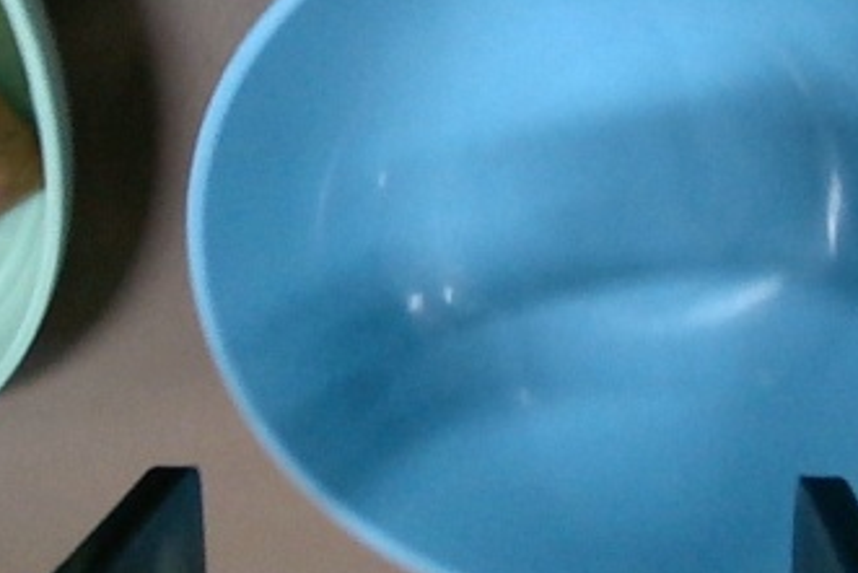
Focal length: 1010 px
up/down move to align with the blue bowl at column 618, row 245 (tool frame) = 1.5 inches up.
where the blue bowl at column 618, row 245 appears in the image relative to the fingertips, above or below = Above.
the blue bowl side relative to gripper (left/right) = Right.
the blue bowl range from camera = 8.2 inches.
